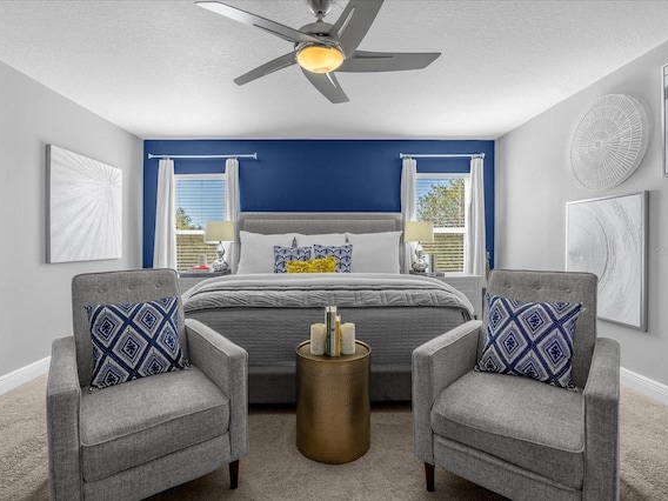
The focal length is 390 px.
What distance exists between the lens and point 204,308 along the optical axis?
2.40m

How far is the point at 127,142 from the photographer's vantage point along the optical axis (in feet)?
15.5

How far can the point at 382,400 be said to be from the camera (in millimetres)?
2491

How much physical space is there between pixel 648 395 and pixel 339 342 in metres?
2.44

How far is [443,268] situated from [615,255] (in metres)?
2.28

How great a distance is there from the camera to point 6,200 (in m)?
2.90

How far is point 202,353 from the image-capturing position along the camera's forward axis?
6.10ft

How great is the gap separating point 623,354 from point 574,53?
2.29m

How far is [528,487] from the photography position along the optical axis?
54.5 inches

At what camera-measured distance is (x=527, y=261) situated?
4564 mm

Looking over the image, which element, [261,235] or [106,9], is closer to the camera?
[106,9]

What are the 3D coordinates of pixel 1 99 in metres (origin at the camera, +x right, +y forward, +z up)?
(-2.46, 2.85, 1.12)

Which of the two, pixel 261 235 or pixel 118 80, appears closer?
pixel 118 80

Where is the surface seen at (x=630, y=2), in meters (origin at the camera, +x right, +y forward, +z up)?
(1.67, 2.26, 1.39)

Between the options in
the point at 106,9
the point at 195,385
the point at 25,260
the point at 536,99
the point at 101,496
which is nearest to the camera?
the point at 101,496

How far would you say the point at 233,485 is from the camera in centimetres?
171

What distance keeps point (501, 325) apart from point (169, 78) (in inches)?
119

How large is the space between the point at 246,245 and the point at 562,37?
129 inches

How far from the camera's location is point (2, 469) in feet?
6.02

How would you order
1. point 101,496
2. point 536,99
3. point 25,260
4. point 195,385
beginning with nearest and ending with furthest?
point 101,496 → point 195,385 → point 25,260 → point 536,99

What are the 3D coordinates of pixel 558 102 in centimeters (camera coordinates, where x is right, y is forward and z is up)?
(217, 388, 143)

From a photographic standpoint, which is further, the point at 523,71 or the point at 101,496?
the point at 523,71

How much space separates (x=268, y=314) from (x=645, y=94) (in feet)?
10.3
